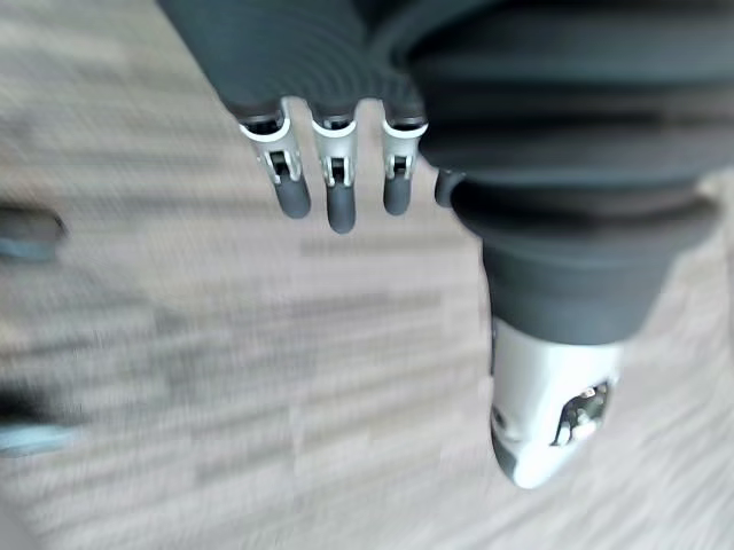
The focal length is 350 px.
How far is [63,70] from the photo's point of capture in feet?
1.574

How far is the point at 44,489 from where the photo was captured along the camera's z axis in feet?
1.586

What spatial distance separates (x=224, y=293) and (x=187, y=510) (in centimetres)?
36.6

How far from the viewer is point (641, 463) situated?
1410 mm

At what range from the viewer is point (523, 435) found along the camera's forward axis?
0.101 meters

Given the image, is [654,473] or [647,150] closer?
[647,150]

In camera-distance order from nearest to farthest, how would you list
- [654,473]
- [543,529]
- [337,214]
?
[337,214] < [543,529] < [654,473]

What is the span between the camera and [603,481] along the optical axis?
1.261 m

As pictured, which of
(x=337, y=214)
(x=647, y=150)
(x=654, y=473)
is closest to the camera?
(x=647, y=150)

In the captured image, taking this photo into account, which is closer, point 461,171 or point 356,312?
point 461,171

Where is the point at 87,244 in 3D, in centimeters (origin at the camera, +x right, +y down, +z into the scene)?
(-41.8, -5.6, 50.1)

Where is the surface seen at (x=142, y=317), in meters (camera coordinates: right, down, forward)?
(-0.363, 0.053, 0.537)

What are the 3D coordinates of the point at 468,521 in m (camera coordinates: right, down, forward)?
(0.239, 0.628, 0.914)

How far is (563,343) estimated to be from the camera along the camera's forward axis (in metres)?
0.076

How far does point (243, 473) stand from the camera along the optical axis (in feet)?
2.040

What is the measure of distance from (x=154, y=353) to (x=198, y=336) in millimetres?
66

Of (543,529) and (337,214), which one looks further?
(543,529)

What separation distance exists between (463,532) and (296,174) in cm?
106.4

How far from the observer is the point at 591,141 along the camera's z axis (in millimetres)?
51

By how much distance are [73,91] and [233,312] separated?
384mm

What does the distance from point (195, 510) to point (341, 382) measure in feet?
1.053

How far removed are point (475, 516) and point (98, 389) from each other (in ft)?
3.008

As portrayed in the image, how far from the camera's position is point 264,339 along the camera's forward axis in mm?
629
